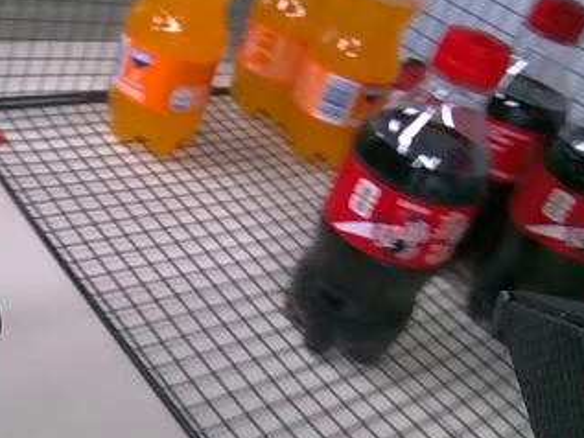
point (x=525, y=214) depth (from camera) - 39.4 centimetres
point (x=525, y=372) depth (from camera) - 9.8 centimetres
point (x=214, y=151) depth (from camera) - 49.3 centimetres
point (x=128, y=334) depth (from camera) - 32.7 centimetres
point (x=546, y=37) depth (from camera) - 41.4 centimetres
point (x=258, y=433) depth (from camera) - 30.9 centimetres
